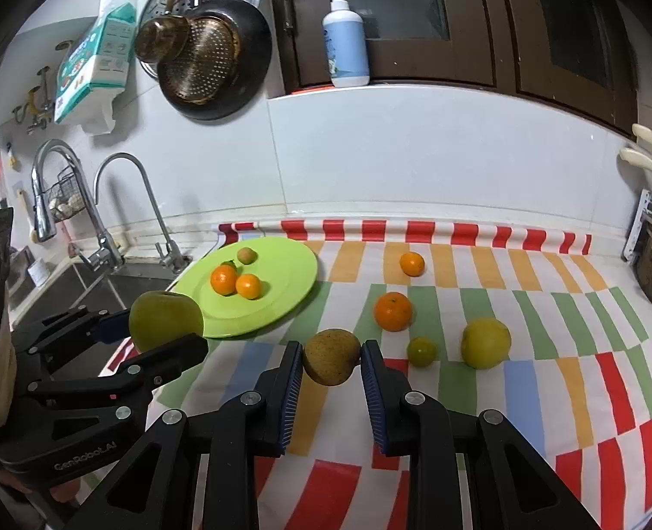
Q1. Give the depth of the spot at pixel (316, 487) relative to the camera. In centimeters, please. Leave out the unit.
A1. 14.8

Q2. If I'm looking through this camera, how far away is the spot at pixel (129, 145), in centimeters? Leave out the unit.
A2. 44.3

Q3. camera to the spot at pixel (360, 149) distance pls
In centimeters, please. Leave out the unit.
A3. 37.4

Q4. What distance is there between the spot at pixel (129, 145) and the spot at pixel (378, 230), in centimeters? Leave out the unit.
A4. 57.9

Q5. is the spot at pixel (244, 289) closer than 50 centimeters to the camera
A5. Yep

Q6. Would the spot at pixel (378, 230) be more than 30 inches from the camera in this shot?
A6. Nope

